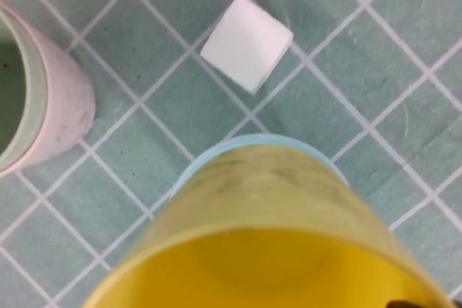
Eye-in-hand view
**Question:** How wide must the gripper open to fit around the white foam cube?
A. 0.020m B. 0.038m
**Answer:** B

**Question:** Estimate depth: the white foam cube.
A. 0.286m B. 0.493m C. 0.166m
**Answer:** A

